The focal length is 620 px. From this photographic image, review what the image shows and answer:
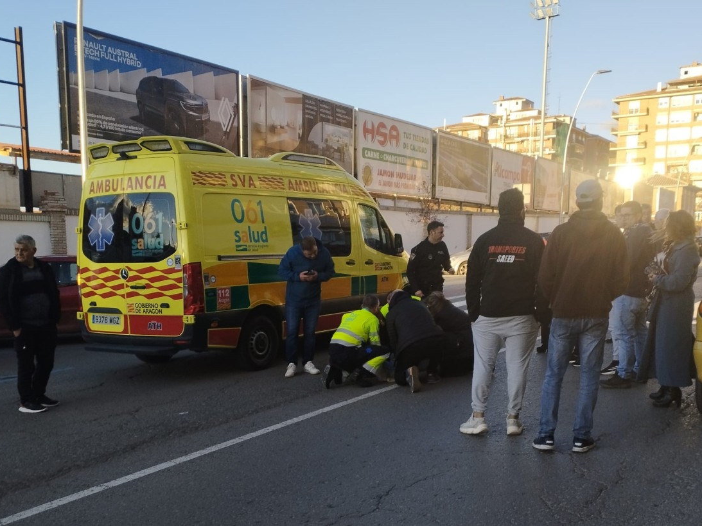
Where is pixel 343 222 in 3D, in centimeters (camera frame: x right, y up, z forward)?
(-10, 57, 887)

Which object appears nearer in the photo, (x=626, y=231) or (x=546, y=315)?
(x=626, y=231)

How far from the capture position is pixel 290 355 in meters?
7.27

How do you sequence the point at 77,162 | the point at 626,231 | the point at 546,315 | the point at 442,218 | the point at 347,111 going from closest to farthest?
the point at 626,231 → the point at 546,315 → the point at 77,162 → the point at 347,111 → the point at 442,218

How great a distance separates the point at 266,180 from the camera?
784 cm

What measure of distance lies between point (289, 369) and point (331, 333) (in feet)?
7.33

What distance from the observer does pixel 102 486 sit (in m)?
4.07

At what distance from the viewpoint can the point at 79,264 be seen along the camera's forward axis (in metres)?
7.46

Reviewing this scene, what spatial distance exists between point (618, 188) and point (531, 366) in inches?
2491

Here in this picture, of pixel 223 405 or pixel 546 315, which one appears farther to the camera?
pixel 546 315

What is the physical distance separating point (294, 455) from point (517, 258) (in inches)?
85.5

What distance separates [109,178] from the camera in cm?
730

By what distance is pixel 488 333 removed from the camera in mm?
4668

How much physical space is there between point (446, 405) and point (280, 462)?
6.44 ft

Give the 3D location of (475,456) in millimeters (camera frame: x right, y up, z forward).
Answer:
(883, -1373, 4395)

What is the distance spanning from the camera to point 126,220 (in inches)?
280

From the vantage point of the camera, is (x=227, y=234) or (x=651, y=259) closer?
(x=651, y=259)

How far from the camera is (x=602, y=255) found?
4.23m

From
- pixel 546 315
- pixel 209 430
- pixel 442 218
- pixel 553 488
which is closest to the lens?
pixel 553 488

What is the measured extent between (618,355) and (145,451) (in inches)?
190

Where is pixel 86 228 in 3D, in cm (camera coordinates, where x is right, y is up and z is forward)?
(-319, 41, 749)

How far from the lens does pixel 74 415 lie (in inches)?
229

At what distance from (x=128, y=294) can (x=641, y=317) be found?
5.47 metres
